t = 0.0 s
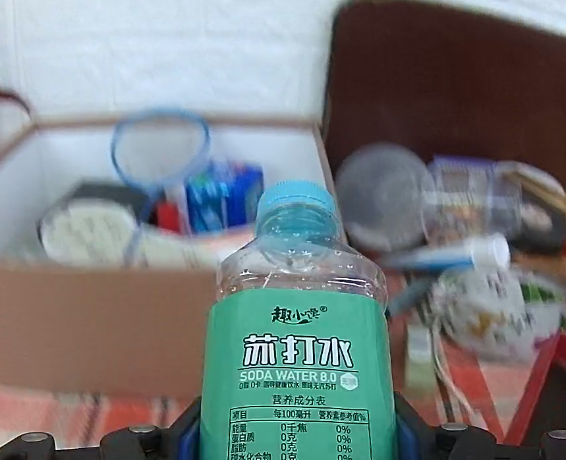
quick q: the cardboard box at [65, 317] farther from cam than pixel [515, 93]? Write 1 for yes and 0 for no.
0
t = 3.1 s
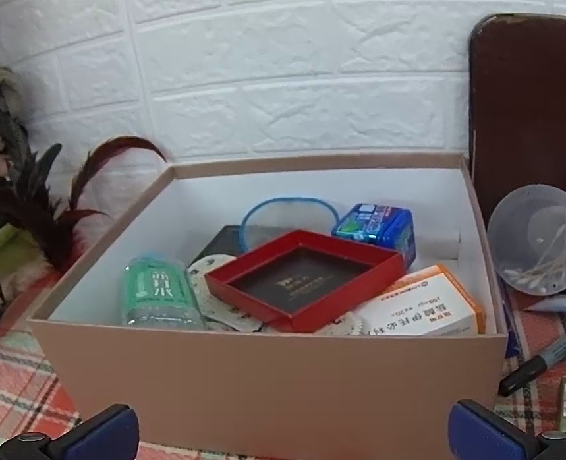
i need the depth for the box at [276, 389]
27.5 cm.
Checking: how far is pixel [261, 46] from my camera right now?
44.2 cm.
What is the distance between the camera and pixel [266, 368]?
26.8 cm.
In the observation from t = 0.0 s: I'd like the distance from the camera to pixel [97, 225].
40.3 cm.
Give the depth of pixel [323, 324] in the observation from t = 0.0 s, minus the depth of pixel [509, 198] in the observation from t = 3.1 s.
-25.8 cm.
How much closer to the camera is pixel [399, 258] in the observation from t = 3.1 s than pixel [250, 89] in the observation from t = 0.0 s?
13.1 cm.
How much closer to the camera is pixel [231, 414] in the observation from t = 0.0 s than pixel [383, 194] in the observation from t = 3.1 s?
38.4 cm.
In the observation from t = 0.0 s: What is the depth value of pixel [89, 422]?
30.4 cm.
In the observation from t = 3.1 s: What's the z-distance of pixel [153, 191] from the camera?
48.0 cm.
